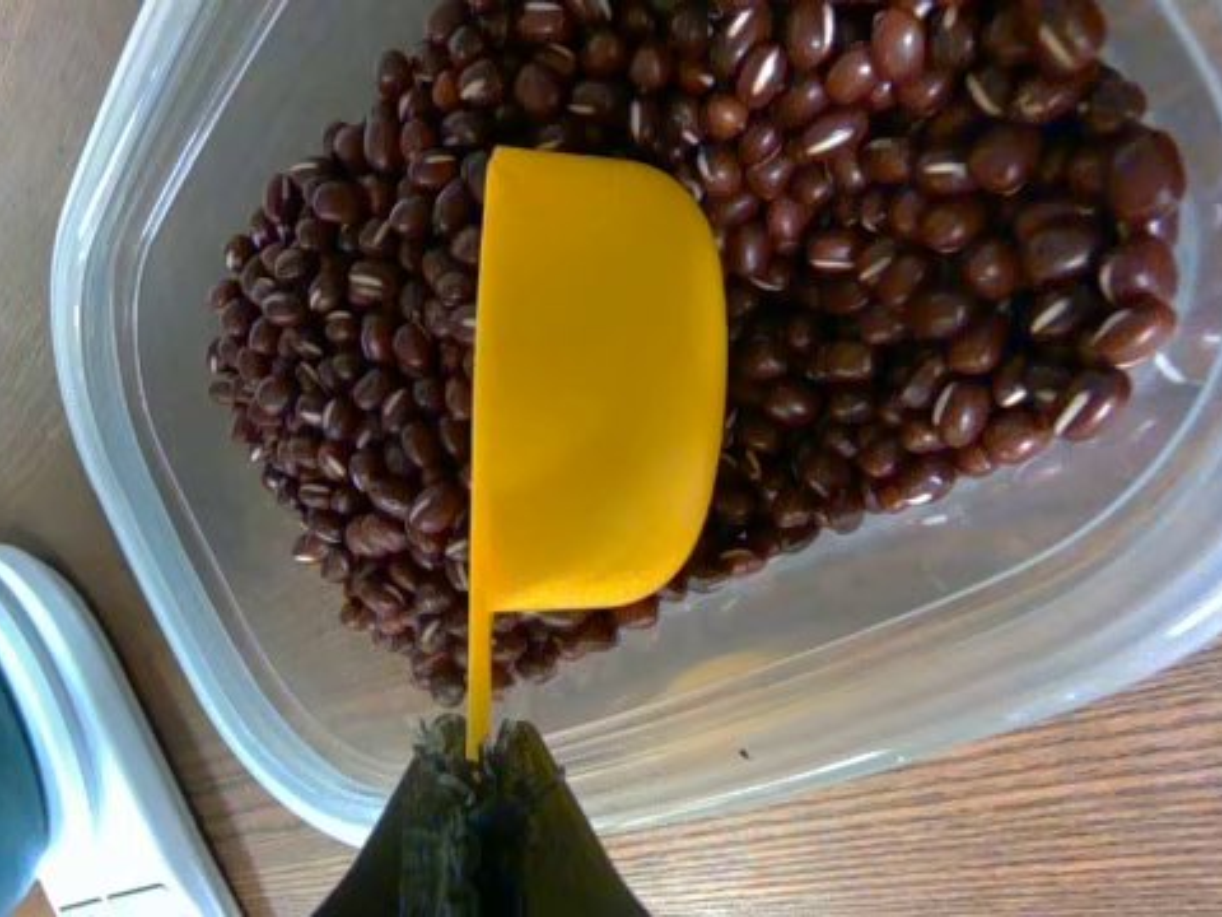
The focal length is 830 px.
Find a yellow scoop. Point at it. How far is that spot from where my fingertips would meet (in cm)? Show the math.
Where the fingertips would meet: at (495, 761), depth ≈ 9.5 cm
Yellow scoop: at (596, 411), depth ≈ 9.7 cm
Forward = object depth − fingertip depth = 9.7 − 9.5 = 0.2 cm
Right of the fingertips ≈ 1.2 cm
Down from the fingertips ≈ -4.0 cm
Distance = √(forward² + right² + down²) = √(0.2² + 1.2² + (-4.0)²) = 4.2 cm
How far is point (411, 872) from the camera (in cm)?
6.0
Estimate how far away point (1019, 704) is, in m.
0.06
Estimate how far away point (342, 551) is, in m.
0.15
